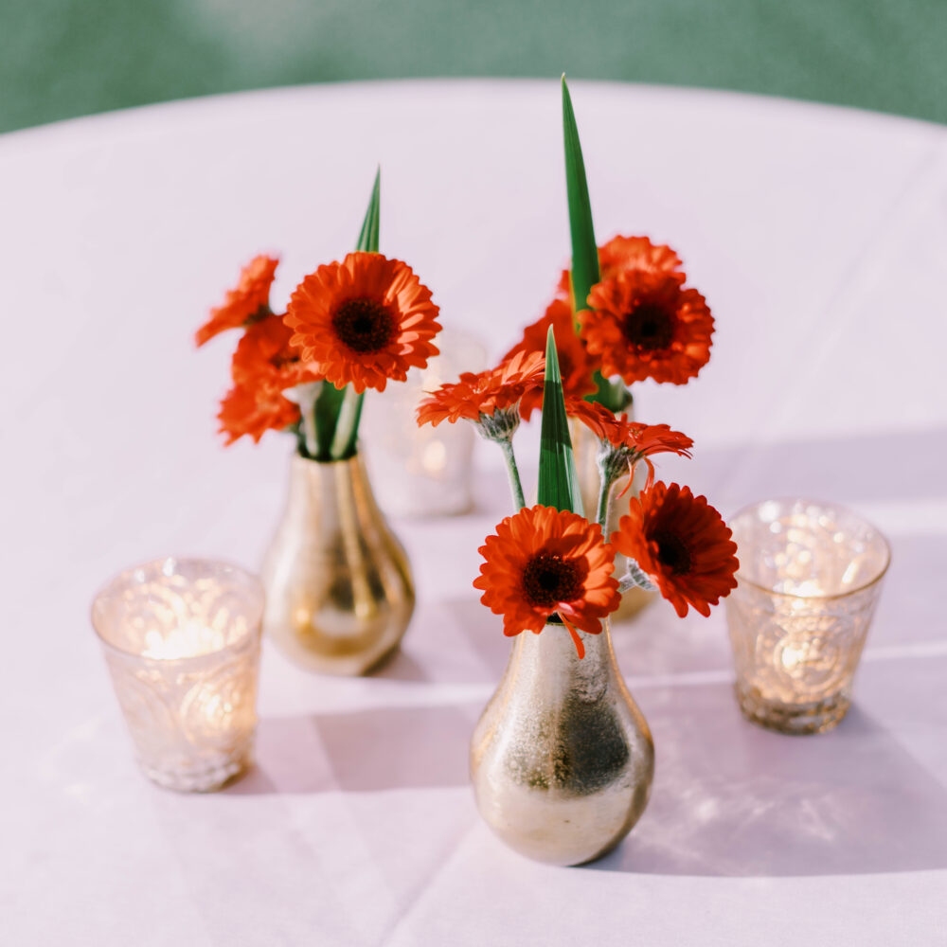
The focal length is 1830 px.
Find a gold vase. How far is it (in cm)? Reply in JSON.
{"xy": [562, 751], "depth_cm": 74.1}
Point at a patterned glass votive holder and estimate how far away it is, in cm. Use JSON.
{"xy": [801, 611], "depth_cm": 81.0}
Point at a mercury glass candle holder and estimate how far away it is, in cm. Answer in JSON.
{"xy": [185, 667], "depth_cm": 78.6}
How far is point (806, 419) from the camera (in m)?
1.069
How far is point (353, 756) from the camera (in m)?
0.834
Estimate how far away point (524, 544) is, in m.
0.681
